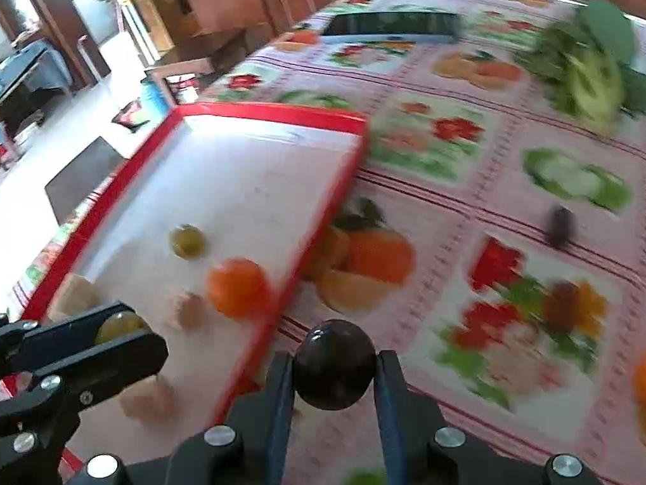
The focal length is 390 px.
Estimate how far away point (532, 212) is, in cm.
22.7
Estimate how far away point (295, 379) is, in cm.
11.8
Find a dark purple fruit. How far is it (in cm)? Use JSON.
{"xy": [334, 362], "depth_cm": 11.2}
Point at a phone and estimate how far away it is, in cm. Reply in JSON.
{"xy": [369, 26], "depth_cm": 40.0}
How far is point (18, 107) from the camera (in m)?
2.705
